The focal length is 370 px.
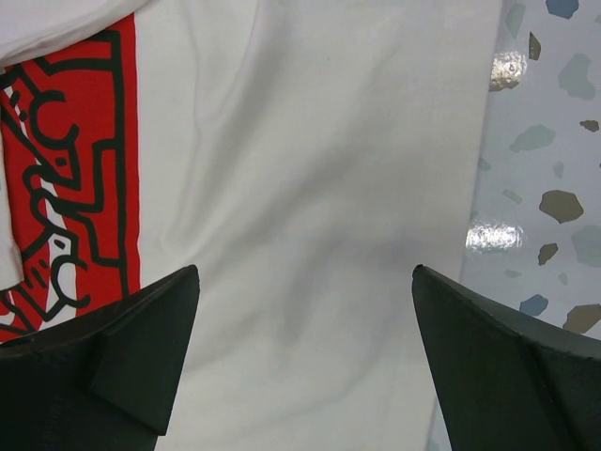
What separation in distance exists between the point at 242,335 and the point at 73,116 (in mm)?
186

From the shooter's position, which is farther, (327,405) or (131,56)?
(327,405)

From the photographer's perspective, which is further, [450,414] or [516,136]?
[516,136]

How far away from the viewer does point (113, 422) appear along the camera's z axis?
0.277 ft

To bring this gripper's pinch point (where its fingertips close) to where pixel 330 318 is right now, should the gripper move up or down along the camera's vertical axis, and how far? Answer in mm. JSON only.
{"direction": "down", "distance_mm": 38}

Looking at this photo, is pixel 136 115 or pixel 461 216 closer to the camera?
pixel 461 216

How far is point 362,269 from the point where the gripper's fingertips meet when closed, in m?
0.082

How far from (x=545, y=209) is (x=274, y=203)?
149mm

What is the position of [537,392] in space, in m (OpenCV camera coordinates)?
(0.043, 0.030, 0.069)

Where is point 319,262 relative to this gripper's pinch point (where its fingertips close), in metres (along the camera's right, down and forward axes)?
(0.009, 0.001, 0.080)

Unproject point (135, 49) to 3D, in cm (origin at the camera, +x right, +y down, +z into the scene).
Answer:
(-10.5, -11.1, 22.2)

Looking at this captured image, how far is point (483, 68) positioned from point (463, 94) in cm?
1.5

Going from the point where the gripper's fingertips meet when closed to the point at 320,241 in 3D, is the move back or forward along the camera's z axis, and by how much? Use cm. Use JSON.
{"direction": "forward", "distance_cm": 7.6}

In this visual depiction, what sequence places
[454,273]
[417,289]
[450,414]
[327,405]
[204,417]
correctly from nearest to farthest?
[450,414], [417,289], [454,273], [327,405], [204,417]

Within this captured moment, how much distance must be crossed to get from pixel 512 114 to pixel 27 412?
214mm

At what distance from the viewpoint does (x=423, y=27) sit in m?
0.185

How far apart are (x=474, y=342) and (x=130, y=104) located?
235 millimetres

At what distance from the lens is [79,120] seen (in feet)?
0.797

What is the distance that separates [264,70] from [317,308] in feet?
0.481

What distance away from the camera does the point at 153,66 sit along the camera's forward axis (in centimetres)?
22.3

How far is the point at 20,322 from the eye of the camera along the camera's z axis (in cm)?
30.2

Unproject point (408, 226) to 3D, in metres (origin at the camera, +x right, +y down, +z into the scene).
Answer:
(0.057, -0.003, 0.211)

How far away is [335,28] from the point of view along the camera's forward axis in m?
0.194

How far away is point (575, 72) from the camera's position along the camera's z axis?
17.4cm

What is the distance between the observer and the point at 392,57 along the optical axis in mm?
191

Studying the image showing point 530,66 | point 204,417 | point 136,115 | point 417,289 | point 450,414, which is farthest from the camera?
point 204,417

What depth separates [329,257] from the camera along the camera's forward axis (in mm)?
227
